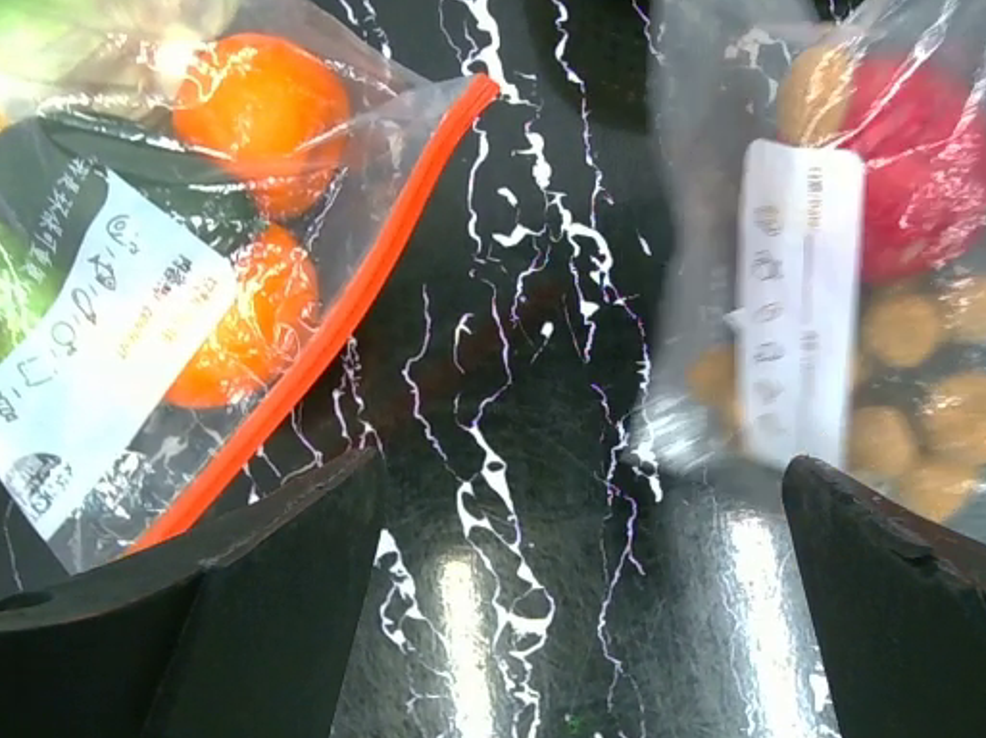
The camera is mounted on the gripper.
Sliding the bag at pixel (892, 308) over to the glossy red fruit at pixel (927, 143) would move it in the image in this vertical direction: up.
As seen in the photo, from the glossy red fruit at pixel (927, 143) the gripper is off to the left.
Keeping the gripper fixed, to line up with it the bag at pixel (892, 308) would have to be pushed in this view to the left.
